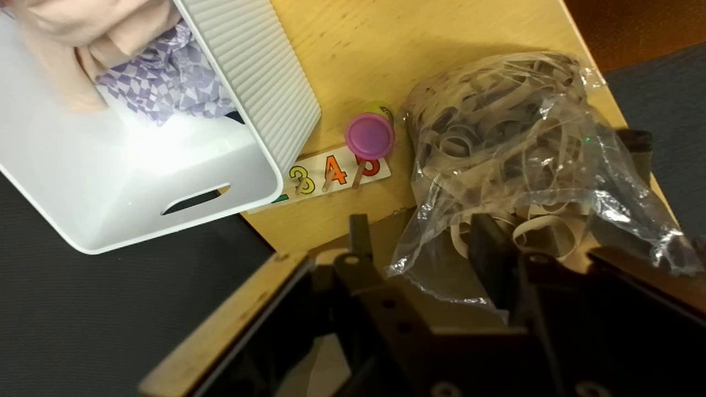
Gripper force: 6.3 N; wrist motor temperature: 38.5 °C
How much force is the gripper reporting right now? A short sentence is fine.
The gripper is reporting a force of 6.3 N.
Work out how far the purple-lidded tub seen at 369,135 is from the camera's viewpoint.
About 41.7cm.
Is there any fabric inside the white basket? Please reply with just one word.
Yes
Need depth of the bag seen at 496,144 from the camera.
It's roughly 30.3cm from the lens.
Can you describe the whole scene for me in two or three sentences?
A white plastic basket holding peach and purple-patterned fabric sits at the upper left, partly over a light wooden surface. Next to it are a strip with colourful numbers, a small container with a purple lid, and a clear plastic bag full of beige bands or rings. Dark gripper parts stretch across the bottom of the view.
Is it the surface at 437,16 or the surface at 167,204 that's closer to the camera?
The surface at 437,16 is in front.
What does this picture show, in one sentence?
It shows a robot gripper's view of a wooden surface with a white basket of fabric, a number strip, a purple-topped container and a clear bag of beige loops.
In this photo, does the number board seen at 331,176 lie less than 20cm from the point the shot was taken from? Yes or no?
no
